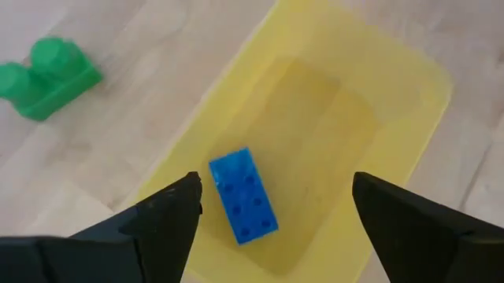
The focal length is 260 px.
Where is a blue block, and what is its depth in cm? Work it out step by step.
Location: (237, 178)
Edge pixels: (227, 155), (259, 236)
Apparent size = sqrt((259 - 227)**2 + (236 - 155)**2) = 87 px
Actual size ~ 6.2 cm
Depth = focal length * actual size / apparent size = 260 * 6.2 / 87 = 18.5 cm
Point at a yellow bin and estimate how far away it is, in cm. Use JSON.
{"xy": [327, 98], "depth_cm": 22.6}
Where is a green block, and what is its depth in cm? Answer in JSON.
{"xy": [41, 86], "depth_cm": 18.4}
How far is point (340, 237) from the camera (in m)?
0.205
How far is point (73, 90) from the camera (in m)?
0.196
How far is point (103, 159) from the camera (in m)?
0.204
